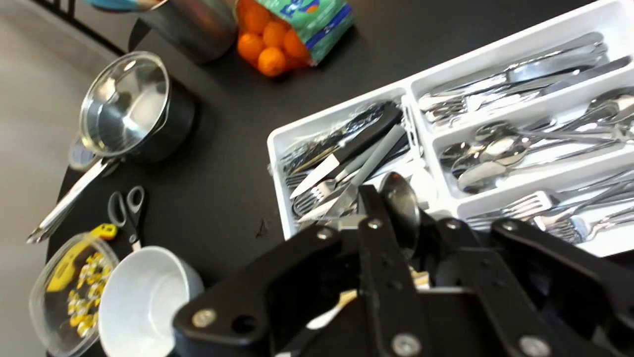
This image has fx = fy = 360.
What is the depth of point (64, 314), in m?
0.637
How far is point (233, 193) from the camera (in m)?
0.611
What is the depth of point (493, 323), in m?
0.075
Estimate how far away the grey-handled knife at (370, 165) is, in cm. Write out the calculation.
Real size ~ 16.1 cm
Edge pixels: (330, 218), (401, 126)
Apparent size = sqrt((401 - 330)**2 + (218 - 126)**2) = 116 px
Depth = focal length * real size / apparent size = 360 * 16.1 / 116 = 50.0 cm
